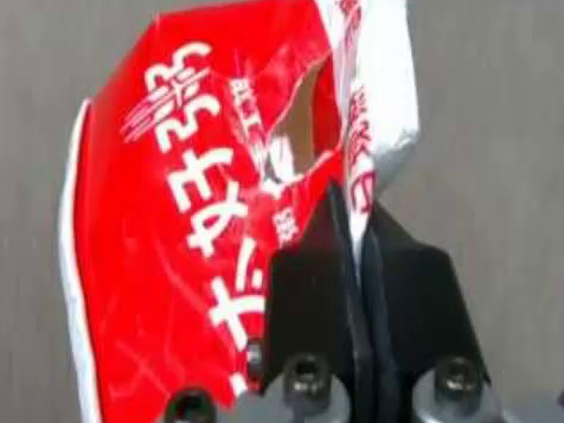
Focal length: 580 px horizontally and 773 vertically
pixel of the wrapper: [197, 199]
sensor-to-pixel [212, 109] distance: 16 cm
